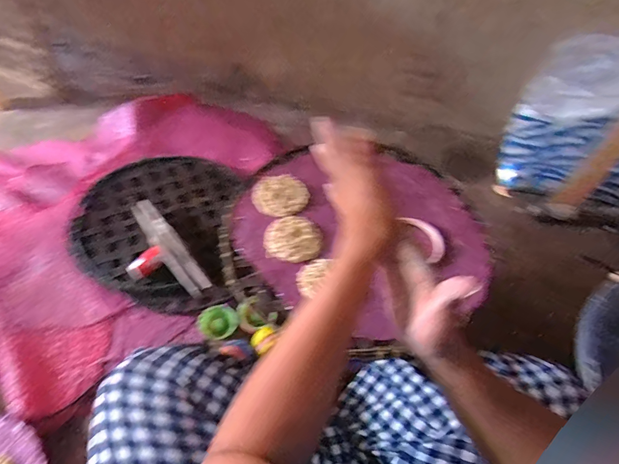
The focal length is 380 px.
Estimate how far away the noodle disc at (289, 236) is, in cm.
55.4
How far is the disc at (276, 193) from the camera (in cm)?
60.4
